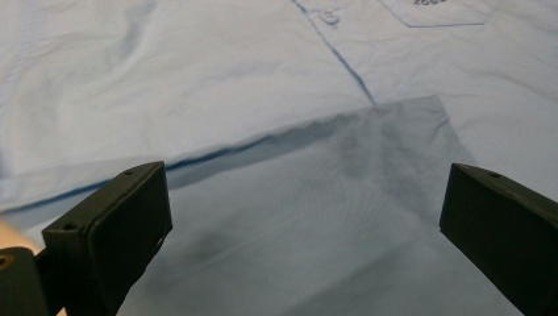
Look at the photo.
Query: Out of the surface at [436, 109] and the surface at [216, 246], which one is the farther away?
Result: surface at [436, 109]
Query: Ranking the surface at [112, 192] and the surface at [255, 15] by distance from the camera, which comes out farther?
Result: surface at [255, 15]
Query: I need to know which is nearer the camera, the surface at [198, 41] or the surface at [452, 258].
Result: surface at [452, 258]
